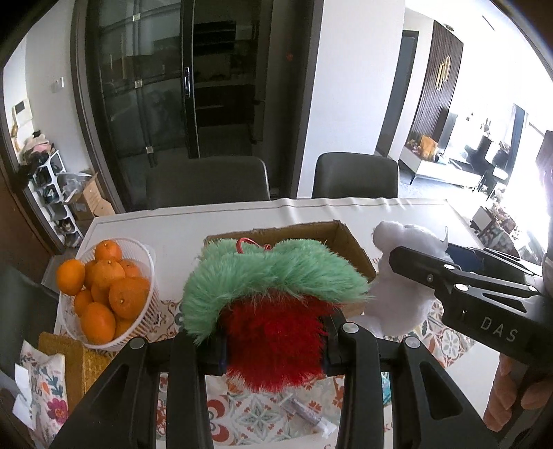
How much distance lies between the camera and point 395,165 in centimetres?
70.9

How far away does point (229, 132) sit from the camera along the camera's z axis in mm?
2782

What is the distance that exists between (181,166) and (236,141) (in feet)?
7.500

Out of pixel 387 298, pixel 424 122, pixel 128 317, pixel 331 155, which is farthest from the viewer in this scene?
pixel 424 122

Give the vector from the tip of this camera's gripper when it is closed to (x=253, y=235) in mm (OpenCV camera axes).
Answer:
(-32, -34, 201)

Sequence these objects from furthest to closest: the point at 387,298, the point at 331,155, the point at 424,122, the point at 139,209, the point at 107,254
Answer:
the point at 424,122 > the point at 139,209 > the point at 331,155 > the point at 107,254 > the point at 387,298

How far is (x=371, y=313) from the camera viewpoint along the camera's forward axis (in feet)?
0.458

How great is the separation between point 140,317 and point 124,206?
1695 millimetres

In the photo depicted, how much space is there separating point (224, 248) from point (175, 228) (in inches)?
19.31

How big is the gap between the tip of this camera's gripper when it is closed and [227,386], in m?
0.286

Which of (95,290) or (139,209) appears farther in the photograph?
(139,209)

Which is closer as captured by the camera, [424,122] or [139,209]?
[139,209]

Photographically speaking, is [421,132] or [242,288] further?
[421,132]

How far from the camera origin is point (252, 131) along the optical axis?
4.896ft

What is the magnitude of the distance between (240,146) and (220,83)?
1.135 m

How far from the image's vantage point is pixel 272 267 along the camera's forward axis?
0.261 ft

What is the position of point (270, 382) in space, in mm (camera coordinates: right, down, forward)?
(-2, 56, 66)

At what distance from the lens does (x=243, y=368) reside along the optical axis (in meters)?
0.069

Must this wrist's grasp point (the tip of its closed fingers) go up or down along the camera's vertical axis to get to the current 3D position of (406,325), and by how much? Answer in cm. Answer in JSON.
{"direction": "down", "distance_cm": 3.0}

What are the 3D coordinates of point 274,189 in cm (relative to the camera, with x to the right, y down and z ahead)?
(0.1, -41.0, 190.0)

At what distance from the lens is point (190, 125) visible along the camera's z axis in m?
1.198

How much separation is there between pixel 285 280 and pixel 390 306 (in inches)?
3.98

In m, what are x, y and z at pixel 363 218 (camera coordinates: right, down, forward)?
(0.273, -0.050, 0.609)

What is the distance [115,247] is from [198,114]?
9.732 ft

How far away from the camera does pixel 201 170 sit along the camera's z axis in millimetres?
559

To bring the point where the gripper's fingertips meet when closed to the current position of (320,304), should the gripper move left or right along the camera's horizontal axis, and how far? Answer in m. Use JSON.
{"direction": "right", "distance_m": 0.018}

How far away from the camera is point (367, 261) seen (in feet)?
0.993
